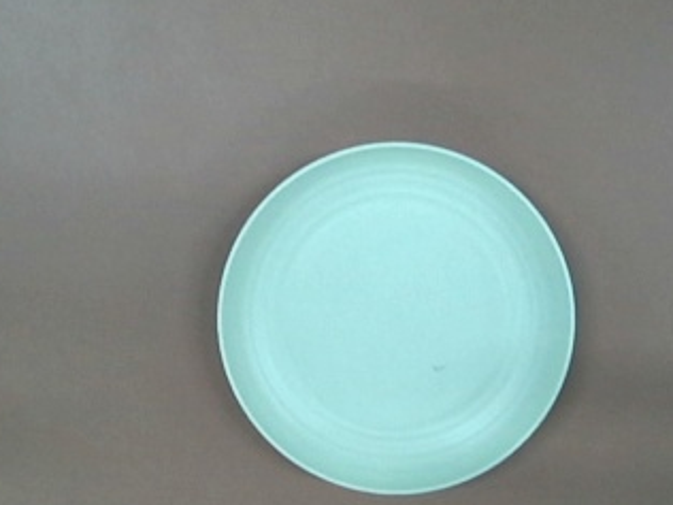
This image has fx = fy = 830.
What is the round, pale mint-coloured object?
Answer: It is a plate.
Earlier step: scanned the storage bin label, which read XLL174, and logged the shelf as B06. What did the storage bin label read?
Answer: XLL174
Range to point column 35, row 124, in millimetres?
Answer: 557
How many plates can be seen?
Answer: There is one plate.
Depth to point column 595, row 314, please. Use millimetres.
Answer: 541
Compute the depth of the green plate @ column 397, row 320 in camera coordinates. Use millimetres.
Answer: 545
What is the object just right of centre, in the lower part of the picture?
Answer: A plate
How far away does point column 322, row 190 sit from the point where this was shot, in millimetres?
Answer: 532
